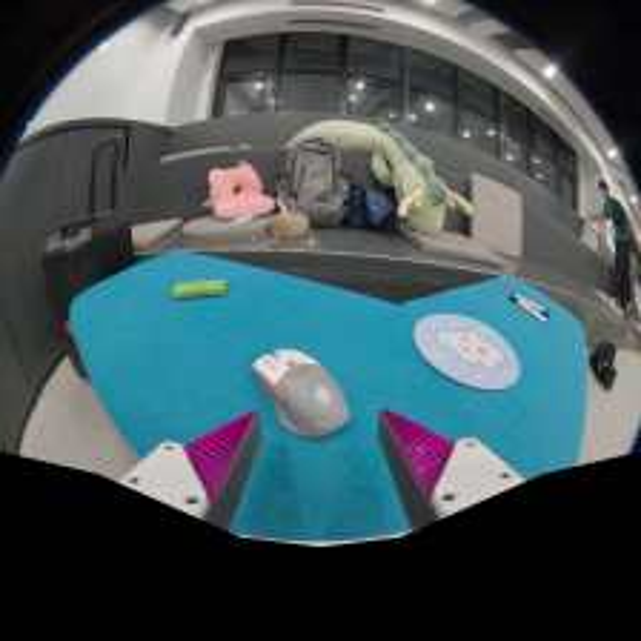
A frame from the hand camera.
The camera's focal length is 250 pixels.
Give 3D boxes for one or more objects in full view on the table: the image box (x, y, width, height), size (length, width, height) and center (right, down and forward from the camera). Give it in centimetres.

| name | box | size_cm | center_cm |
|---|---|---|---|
| gray computer mouse | [252, 349, 100, 89] | [11.1, 5.6, 3.6] | [-2.3, 7.3, 24.9] |

